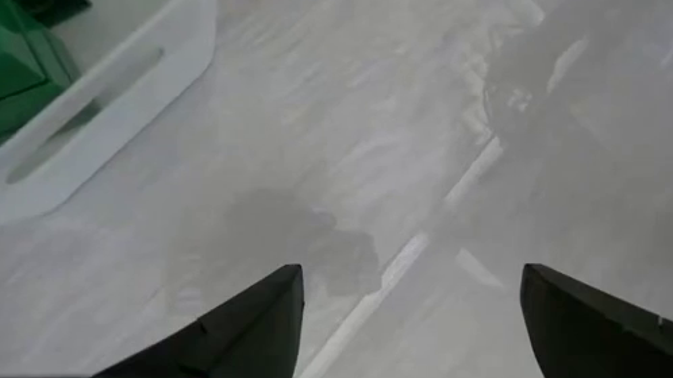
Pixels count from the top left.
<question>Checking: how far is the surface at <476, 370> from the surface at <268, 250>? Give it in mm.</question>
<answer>The surface at <476, 370> and the surface at <268, 250> are 122 mm apart.</answer>
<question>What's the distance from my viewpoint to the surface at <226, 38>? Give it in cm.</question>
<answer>Seen from the camera, the surface at <226, 38> lies at a depth of 20.7 cm.</answer>
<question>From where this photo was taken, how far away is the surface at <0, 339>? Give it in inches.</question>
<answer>The camera sees the surface at <0, 339> at a depth of 7.3 in.</answer>
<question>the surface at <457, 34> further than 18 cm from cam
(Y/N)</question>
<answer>Y</answer>
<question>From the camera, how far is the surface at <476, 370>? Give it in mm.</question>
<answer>The distance from the camera to the surface at <476, 370> is 218 mm.</answer>
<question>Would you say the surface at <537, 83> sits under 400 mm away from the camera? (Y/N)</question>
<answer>Y</answer>
